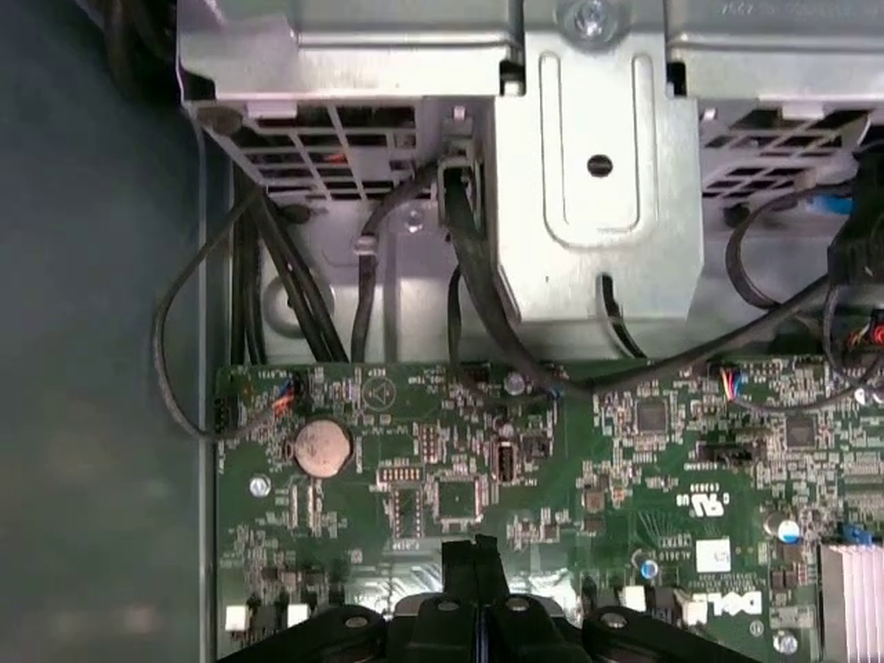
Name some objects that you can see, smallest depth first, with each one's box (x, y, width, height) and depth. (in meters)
- metal screw: [601, 612, 26, 18]; 0.103 m
- black cable: [601, 273, 45, 86]; 0.125 m
- perforated metal drive cage: [178, 0, 706, 323]; 0.126 m
- black cable: [443, 174, 383, 224]; 0.134 m
- black plastic connector: [827, 149, 57, 137]; 0.158 m
- silver metal heatsink: [820, 546, 64, 117]; 0.196 m
- black cable: [725, 182, 126, 155]; 0.196 m
- metal screw: [249, 475, 22, 22]; 0.199 m
- green circuit board: [217, 358, 667, 304]; 0.201 m
- metal screw: [503, 372, 23, 24]; 0.203 m
- black cable: [258, 198, 90, 165]; 0.209 m
- black cable: [254, 213, 79, 149]; 0.212 m
- black cable: [446, 268, 102, 138]; 0.218 m
- black cable: [351, 162, 87, 201]; 0.219 m

